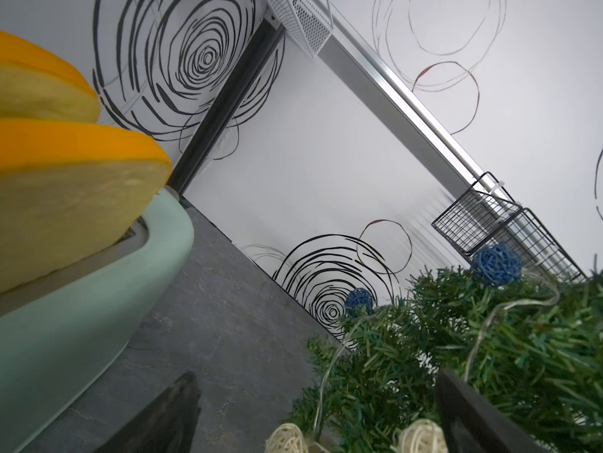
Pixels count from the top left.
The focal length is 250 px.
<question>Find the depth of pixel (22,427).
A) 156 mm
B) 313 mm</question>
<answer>A) 156 mm</answer>
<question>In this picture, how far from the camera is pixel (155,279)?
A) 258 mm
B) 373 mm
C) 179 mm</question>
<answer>C) 179 mm</answer>
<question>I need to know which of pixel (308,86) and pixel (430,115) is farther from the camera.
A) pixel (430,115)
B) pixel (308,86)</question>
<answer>B) pixel (308,86)</answer>
